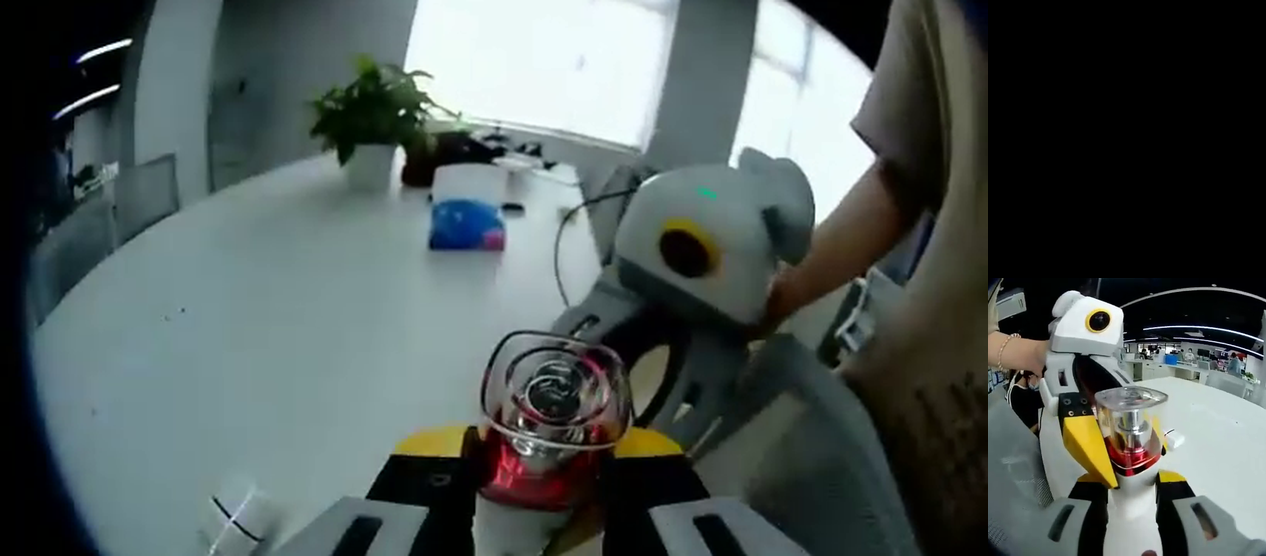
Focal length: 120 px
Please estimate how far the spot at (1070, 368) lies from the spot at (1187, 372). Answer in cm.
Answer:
Roughly 386.8 centimeters.
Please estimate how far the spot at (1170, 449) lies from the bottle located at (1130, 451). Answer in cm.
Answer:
Roughly 22.6 centimeters.
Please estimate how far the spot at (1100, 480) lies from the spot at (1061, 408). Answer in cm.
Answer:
Roughly 5.4 centimeters.
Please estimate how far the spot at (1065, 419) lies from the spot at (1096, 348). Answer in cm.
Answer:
Roughly 9.3 centimeters.
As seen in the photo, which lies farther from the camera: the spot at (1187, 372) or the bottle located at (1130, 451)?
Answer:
The spot at (1187, 372).
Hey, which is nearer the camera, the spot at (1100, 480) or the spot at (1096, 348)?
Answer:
The spot at (1100, 480).
